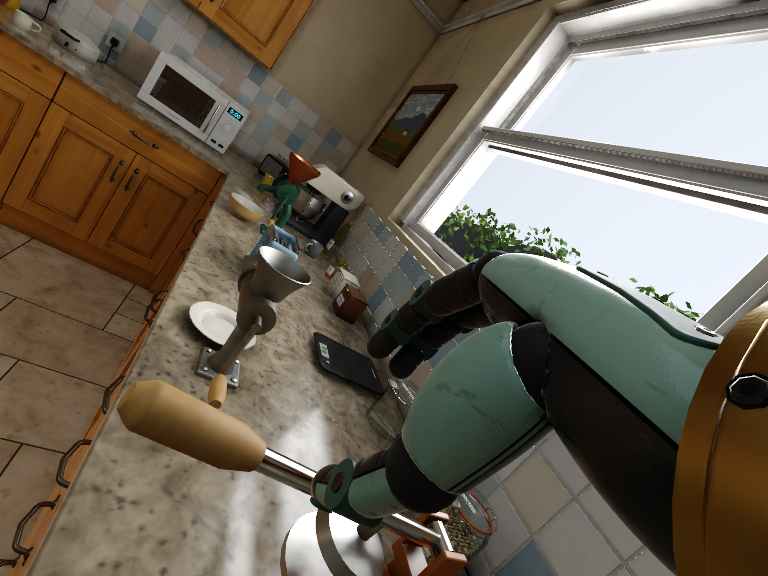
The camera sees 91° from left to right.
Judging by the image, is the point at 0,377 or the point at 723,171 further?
the point at 0,377

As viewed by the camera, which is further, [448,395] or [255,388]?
[255,388]

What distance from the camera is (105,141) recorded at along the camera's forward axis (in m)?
1.892

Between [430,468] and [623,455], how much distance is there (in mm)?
40

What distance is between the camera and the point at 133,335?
1915mm

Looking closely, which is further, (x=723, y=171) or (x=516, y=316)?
(x=723, y=171)

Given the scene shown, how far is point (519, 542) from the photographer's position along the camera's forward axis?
25.91 inches

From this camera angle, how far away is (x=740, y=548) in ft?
0.112

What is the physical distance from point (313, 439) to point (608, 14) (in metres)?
1.683

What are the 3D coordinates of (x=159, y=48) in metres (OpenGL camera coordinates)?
(-1.347, 1.437, -2.270)

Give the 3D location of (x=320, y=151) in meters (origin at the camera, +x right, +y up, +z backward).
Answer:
(-0.464, 0.997, -2.763)

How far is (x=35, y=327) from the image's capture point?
1.594 meters

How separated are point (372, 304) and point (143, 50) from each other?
85.43 inches

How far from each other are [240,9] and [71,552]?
2.509 metres

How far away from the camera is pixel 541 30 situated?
161.2 centimetres

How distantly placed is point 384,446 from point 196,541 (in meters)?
0.478

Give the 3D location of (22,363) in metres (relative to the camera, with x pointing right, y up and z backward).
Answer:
(-1.371, -0.286, -1.435)

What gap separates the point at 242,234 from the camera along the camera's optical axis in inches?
54.71

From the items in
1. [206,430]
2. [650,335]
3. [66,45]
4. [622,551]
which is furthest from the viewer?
[66,45]

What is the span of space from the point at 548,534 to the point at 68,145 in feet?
8.124

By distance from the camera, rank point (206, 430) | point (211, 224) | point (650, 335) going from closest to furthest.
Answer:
point (650, 335) < point (206, 430) < point (211, 224)

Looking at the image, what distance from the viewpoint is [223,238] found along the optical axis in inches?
48.88

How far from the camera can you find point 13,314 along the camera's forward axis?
5.172 feet
